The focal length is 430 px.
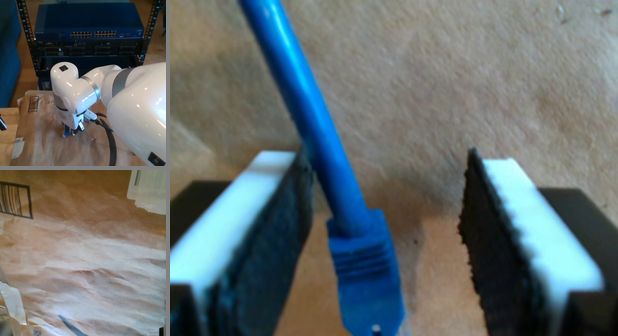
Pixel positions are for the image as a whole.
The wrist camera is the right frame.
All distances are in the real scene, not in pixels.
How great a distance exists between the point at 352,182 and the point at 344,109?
0.076ft

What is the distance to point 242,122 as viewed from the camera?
9.0 centimetres

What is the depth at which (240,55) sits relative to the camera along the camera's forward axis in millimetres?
85

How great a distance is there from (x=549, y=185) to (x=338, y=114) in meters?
0.051

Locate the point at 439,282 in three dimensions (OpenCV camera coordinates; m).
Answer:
(0.010, 0.029, 0.106)

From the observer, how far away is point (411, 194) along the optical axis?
3.91 inches

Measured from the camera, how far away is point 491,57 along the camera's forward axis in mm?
91

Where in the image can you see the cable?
(314, 147)

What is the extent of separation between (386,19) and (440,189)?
39 millimetres

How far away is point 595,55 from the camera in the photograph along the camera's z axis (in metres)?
0.092

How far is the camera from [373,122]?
94 millimetres

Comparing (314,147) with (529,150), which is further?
(529,150)

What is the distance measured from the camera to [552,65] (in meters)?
0.092

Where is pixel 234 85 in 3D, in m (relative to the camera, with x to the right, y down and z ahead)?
(-0.033, -0.016, 0.087)

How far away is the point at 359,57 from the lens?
0.089 meters

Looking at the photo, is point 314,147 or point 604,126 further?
point 604,126

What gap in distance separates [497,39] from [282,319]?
0.083 m
